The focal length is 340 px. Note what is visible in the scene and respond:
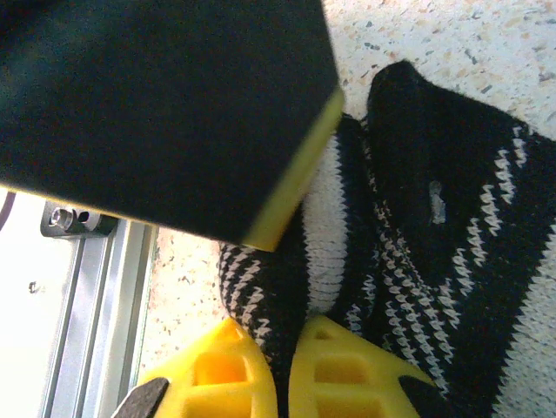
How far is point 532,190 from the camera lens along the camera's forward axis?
0.255ft

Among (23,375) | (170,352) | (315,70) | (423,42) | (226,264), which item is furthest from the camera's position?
(23,375)

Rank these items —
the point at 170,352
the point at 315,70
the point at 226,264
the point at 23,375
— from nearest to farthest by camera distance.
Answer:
the point at 315,70, the point at 226,264, the point at 170,352, the point at 23,375

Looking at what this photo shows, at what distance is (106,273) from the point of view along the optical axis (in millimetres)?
181

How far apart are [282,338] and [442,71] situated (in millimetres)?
95

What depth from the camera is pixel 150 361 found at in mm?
147

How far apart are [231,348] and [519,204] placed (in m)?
0.073

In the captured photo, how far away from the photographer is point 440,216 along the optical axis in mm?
84

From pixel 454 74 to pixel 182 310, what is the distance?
0.440ft

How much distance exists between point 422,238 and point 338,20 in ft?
0.325

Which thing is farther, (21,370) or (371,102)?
(21,370)

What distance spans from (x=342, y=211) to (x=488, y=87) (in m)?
0.062

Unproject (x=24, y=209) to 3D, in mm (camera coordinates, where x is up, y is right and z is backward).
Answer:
(0, -194, -259)

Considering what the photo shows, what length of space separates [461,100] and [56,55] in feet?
0.295

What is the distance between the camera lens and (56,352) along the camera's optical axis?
19.0cm

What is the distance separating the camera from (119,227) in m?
0.185

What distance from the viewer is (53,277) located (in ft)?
0.692

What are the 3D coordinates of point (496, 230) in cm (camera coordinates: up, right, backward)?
(-0.5, 5.1, -7.9)

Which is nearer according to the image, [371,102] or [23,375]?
[371,102]

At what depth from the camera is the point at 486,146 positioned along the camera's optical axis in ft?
0.272

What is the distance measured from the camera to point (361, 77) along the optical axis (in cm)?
12.4

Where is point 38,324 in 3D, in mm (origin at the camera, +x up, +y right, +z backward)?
(-71, -147, -207)
